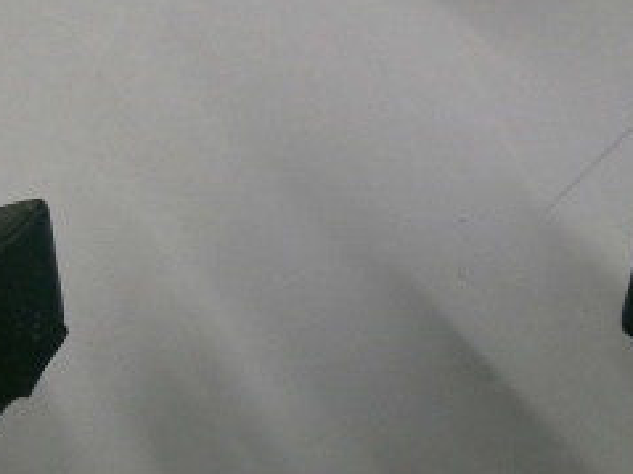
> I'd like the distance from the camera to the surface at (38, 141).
The surface at (38, 141) appears at a camera distance of 13.8 centimetres.
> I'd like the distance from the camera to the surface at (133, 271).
The surface at (133, 271) appears at a camera distance of 12.6 centimetres.
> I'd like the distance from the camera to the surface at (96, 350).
The surface at (96, 350) appears at a camera distance of 11.8 centimetres.
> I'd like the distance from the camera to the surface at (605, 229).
The surface at (605, 229) appears at a camera distance of 13.8 centimetres.
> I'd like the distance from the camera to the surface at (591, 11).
The surface at (591, 11) appears at a camera distance of 16.8 centimetres.
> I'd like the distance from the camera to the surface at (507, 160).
The surface at (507, 160) appears at a camera distance of 14.4 centimetres.
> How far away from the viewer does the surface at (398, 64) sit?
The surface at (398, 64) appears at a camera distance of 15.5 centimetres.
